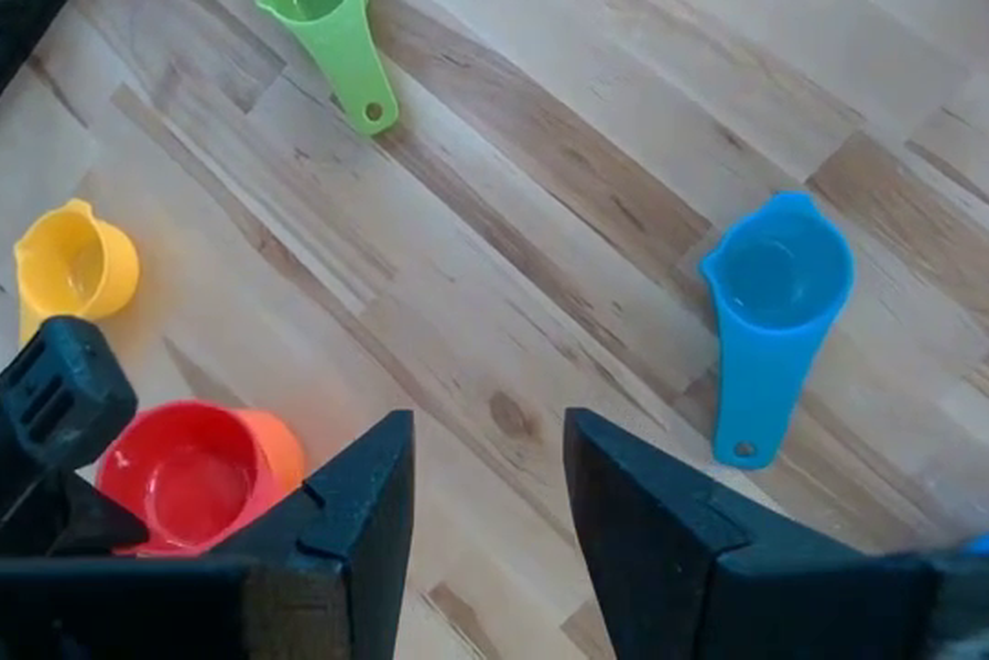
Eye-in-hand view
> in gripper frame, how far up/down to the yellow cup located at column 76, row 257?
3.8 centimetres down.
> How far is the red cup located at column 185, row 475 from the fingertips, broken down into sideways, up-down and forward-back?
16.3 centimetres to the left, 14.8 centimetres down and 20.3 centimetres forward.
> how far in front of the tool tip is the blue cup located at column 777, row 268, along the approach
19.6 centimetres.
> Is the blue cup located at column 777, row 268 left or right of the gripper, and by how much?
16.0 centimetres to the right.
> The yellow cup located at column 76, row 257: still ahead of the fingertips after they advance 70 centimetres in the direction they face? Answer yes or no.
No.
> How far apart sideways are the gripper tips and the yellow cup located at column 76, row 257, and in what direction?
26.2 centimetres to the left.
